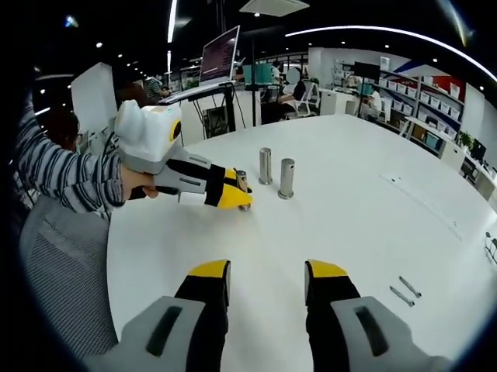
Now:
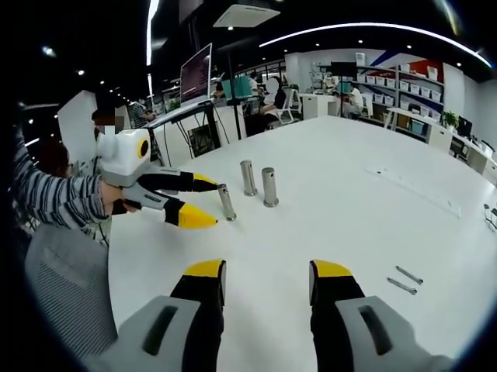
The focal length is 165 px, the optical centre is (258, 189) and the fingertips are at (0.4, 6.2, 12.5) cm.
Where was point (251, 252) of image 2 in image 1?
[261, 245]
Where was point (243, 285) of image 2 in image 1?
[245, 280]
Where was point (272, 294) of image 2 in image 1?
[275, 292]
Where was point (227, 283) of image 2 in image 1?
[232, 283]
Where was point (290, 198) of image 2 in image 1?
[305, 192]
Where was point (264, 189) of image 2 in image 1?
[281, 180]
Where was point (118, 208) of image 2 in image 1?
[136, 194]
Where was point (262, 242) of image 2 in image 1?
[274, 236]
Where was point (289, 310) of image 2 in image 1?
[288, 309]
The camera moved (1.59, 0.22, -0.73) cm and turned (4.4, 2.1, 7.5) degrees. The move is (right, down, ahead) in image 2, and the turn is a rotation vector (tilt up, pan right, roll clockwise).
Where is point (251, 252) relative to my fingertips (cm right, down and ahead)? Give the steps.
In image 1: (261, 245)
Lens distortion: too large to triangulate
Estimated depth ≈ 20.5 cm
Right of the camera ≈ -0.9 cm
Down from the camera ≈ 8.2 cm
From the fingertips = (right, down, depth) - fingertips = (-0.9, 8.2, 20.5) - (0.4, 6.2, 12.5) = (-1.3, 2.0, 8.0) cm
Between the fingers? no
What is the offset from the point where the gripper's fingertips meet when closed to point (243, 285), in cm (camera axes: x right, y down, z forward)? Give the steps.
In image 1: (245, 280)
Lens distortion: too large to triangulate
Estimated depth ≈ 16.5 cm
Right of the camera ≈ -1.7 cm
Down from the camera ≈ 11.0 cm
From the fingertips = (right, down, depth) - fingertips = (-1.7, 11.0, 16.5) - (0.4, 6.2, 12.5) = (-2.1, 4.8, 4.0) cm
Between the fingers? no
